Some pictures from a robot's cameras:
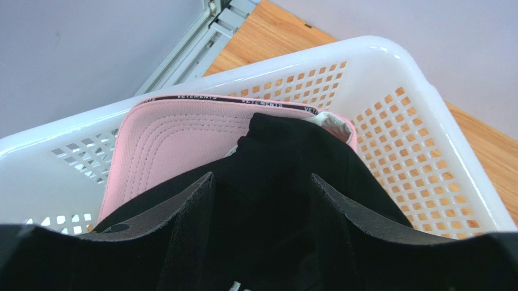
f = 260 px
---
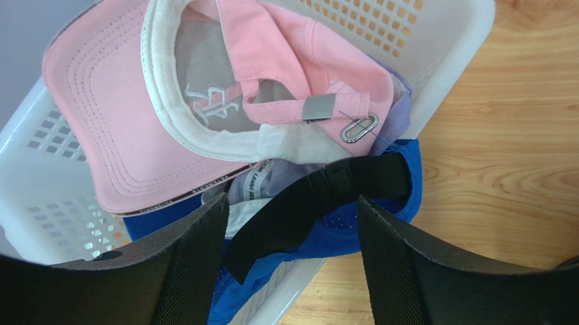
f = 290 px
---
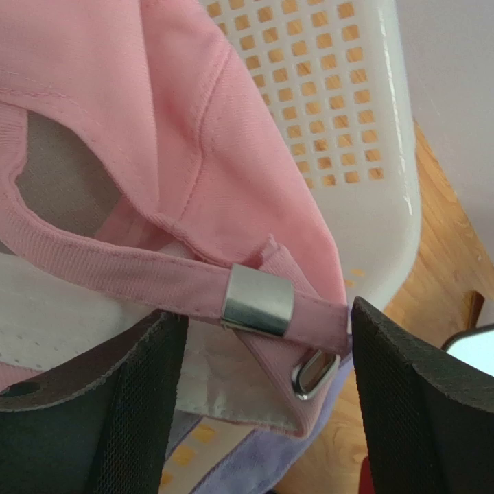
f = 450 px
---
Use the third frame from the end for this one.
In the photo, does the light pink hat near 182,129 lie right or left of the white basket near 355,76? left
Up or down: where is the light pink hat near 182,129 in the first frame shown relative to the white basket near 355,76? down
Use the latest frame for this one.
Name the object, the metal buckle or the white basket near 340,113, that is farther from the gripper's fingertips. the white basket
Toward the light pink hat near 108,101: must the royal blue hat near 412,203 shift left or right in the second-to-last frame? left
